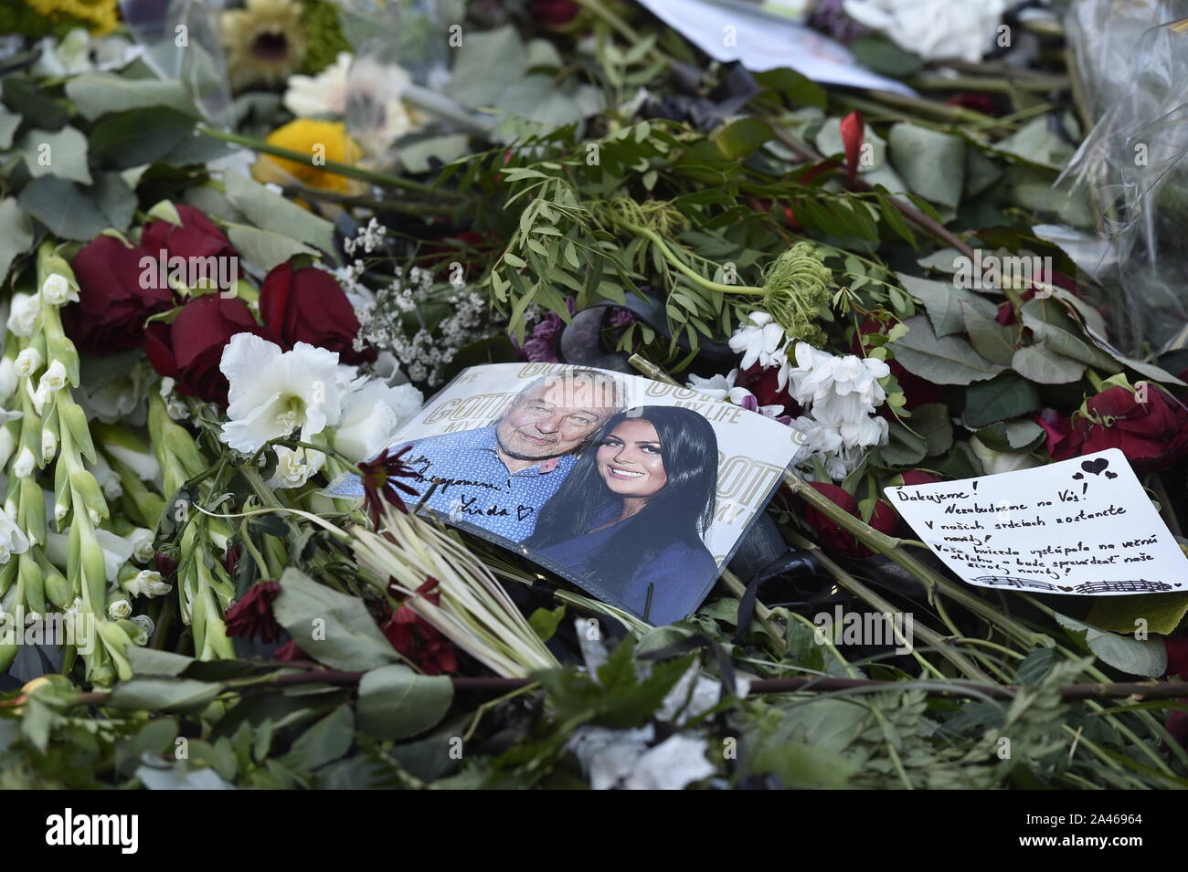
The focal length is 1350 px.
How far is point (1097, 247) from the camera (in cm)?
54.6
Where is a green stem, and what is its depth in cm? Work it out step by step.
Position in the image: (325, 165)
Endpoints: (195, 127), (447, 196)
Apparent span = √((447 − 195)² + (196 − 127)²) = 261 px
Physical span ≈ 11.8 cm
Depth = focal length × physical span / apparent span = 1350 × 11.8 / 261 = 61.0 cm
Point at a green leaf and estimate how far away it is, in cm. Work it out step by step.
Position in the image: (125, 94)
Endpoints: (67, 91), (189, 99)
Apparent span = √((189 − 67)² + (99 − 91)²) = 122 px
Physical span ≈ 5.6 cm
Depth = focal length × physical span / apparent span = 1350 × 5.6 / 122 = 62.0 cm
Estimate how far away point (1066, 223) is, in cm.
56.6
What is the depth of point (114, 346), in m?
0.522
